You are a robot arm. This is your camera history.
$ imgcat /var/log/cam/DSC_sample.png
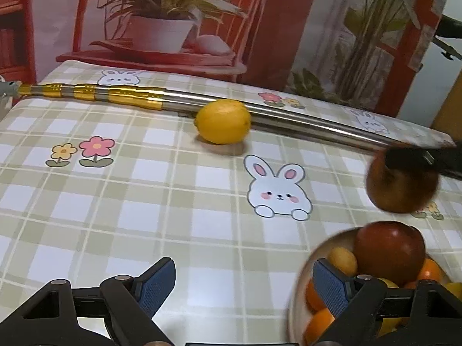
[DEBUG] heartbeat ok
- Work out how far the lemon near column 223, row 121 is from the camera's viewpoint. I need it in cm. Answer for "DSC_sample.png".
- 31.2 centimetres
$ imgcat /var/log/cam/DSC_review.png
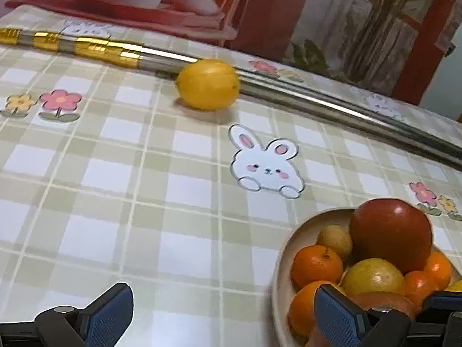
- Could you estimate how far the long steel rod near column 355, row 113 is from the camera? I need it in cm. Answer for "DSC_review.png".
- 44.2 centimetres
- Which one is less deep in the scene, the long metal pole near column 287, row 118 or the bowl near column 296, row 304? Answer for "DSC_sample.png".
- the bowl
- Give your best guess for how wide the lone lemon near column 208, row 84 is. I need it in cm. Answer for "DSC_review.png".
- 6.4 centimetres
